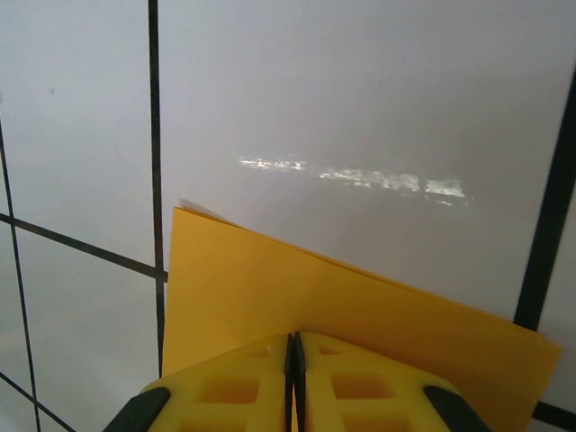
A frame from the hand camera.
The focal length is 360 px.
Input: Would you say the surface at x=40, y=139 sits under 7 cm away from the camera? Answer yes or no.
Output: No
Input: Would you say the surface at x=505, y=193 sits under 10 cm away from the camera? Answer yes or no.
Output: Yes
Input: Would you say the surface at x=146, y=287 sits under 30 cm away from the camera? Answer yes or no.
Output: Yes
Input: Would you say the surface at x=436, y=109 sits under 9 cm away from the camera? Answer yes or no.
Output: Yes
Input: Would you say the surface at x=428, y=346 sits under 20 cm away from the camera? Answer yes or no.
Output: Yes
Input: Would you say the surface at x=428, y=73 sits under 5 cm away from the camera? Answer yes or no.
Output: No
